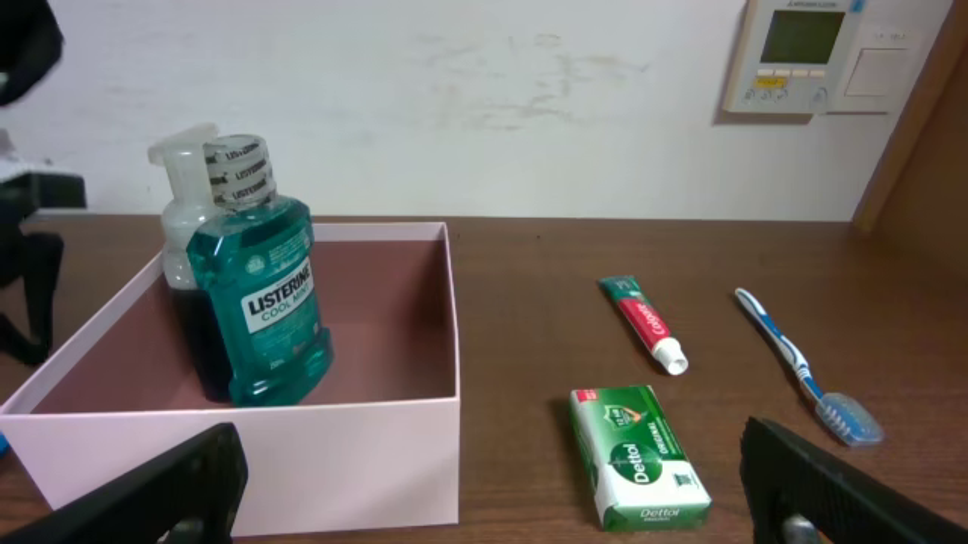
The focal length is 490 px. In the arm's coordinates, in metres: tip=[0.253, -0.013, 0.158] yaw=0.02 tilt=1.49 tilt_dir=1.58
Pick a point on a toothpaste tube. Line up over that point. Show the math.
Toothpaste tube: at (643, 321)
Where the gripper would land: below the image
Error right in the image ≈ 0.139 m
Error up in the image ≈ 0.268 m
Image right, in the arm's axes = (cos(yaw), sin(yaw)) = (cos(0.02), sin(0.02)) = (1.000, 0.020)
Image up, in the arm's axes = (-sin(yaw), cos(yaw)) = (-0.020, 1.000)
Move = error right × image right + error up × image up = 0.139 × (1.000, 0.020) + 0.268 × (-0.020, 1.000) = (0.134, 0.271) m
Goal = tip + move = (0.253, -0.013) + (0.134, 0.271) = (0.387, 0.258) m
Distance to move = √(0.134² + 0.271²) = 0.302 m
Lined up before the move (within 0.02 m)? 0.302 ≥ 0.02, so no
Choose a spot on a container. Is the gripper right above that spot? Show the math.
Container: at (274, 445)
Where the gripper would land: below the image
Error right in the image ≈ -0.087 m
Error up in the image ≈ 0.084 m
Image right, in the arm's axes = (cos(yaw), sin(yaw)) = (cos(0.02), sin(0.02)) = (1.000, 0.020)
Image up, in the arm's axes = (-sin(yaw), cos(yaw)) = (-0.020, 1.000)
Move = error right × image right + error up × image up = -0.087 × (1.000, 0.020) + 0.084 × (-0.020, 1.000) = (-0.089, 0.082) m
Goal = tip + move = (0.253, -0.013) + (-0.089, 0.082) = (0.164, 0.069) m
Distance to move = √((-0.089)² + 0.082²) = 0.121 m
Lined up (within 0.02 m)? 0.121 ≥ 0.02, so no
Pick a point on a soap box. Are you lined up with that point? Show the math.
Soap box: at (639, 452)
Where the gripper would land: below the image
Error right in the image ≈ 0.093 m
Error up in the image ≈ 0.123 m
Image right, in the arm's axes = (cos(yaw), sin(yaw)) = (cos(0.02), sin(0.02)) = (1.000, 0.020)
Image up, in the arm's axes = (-sin(yaw), cos(yaw)) = (-0.020, 1.000)
Move = error right × image right + error up × image up = 0.093 × (1.000, 0.020) + 0.123 × (-0.020, 1.000) = (0.091, 0.125) m
Goal = tip + move = (0.253, -0.013) + (0.091, 0.125) = (0.344, 0.112) m
Distance to move = √(0.091² + 0.125²) = 0.155 m
Lined up (within 0.02 m)? 0.155 ≥ 0.02, so no
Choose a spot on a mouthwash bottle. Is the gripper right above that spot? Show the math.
Mouthwash bottle: at (266, 309)
Where the gripper would land: below the image
Error right in the image ≈ -0.122 m
Error up in the image ≈ 0.170 m
Image right, in the arm's axes = (cos(yaw), sin(yaw)) = (cos(0.02), sin(0.02)) = (1.000, 0.020)
Image up, in the arm's axes = (-sin(yaw), cos(yaw)) = (-0.020, 1.000)
Move = error right × image right + error up × image up = -0.122 × (1.000, 0.020) + 0.170 × (-0.020, 1.000) = (-0.125, 0.168) m
Goal = tip + move = (0.253, -0.013) + (-0.125, 0.168) = (0.128, 0.155) m
Distance to move = √((-0.125)² + 0.168²) = 0.209 m
Lined up (within 0.02 m)? 0.209 ≥ 0.02, so no
